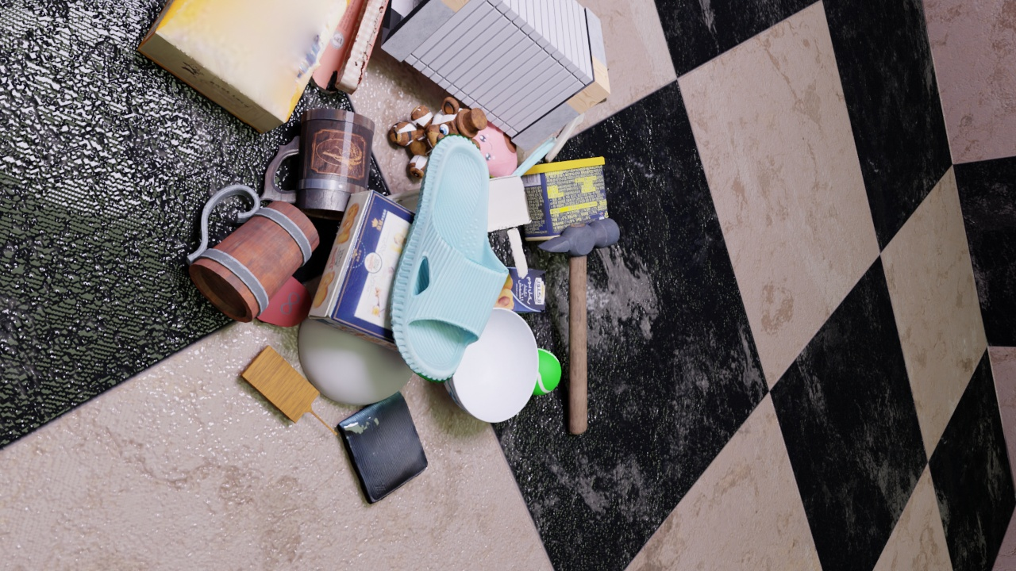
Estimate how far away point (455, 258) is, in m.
0.75
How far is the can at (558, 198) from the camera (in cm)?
105.8
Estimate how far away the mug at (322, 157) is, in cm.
80.4
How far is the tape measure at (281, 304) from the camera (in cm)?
79.6
